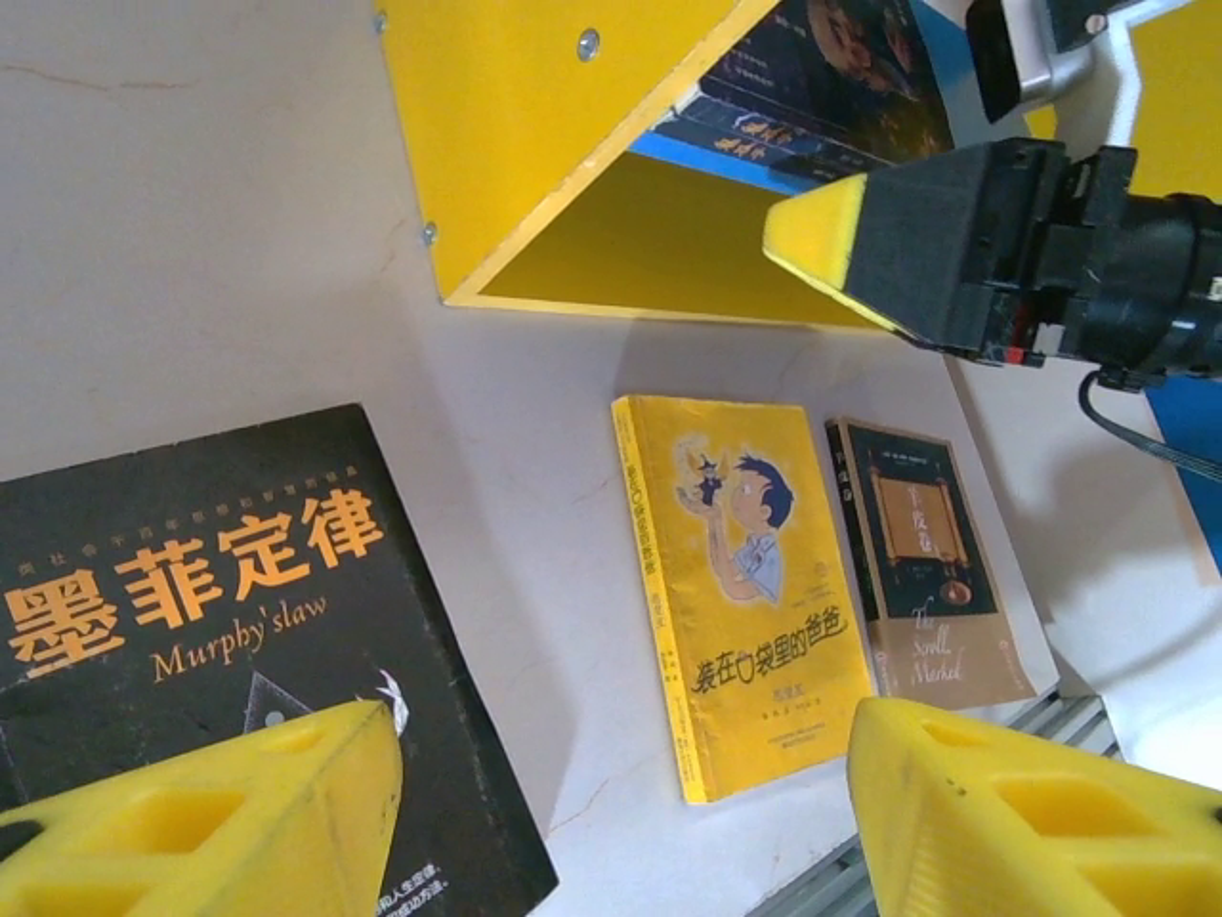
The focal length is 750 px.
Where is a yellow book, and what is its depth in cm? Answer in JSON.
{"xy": [760, 660], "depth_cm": 40.5}
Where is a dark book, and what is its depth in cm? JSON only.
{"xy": [210, 591], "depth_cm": 25.2}
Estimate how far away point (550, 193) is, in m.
0.30
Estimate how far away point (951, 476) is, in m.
0.61
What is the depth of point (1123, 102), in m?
0.23
